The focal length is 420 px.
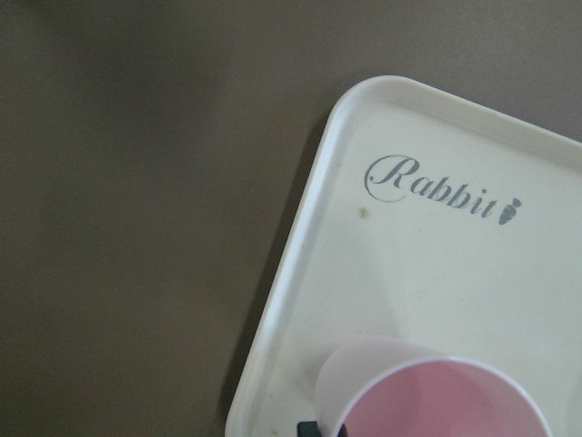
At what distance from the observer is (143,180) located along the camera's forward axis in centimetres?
21.6

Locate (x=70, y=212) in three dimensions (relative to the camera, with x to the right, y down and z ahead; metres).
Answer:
(-0.111, -0.004, 0.212)

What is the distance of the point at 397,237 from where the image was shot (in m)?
0.227

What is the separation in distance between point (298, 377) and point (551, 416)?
0.142 m

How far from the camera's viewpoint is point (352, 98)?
0.719 ft

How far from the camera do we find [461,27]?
0.776 ft

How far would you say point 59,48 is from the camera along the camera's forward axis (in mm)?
215

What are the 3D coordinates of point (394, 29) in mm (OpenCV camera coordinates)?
(57, -105, 233)

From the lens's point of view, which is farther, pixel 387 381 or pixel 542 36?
pixel 542 36

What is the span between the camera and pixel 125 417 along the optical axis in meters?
0.211

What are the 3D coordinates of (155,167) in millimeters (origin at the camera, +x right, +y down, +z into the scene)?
(-70, -27, 217)

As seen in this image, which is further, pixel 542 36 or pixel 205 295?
pixel 542 36

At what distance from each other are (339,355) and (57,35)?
21.8cm

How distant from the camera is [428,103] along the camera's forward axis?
227 millimetres

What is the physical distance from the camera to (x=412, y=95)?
225mm

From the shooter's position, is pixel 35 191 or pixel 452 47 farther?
pixel 452 47

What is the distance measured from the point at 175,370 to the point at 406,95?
0.187 m

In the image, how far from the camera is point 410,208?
228mm

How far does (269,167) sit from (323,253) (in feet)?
0.176

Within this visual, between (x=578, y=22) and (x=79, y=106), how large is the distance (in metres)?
0.282
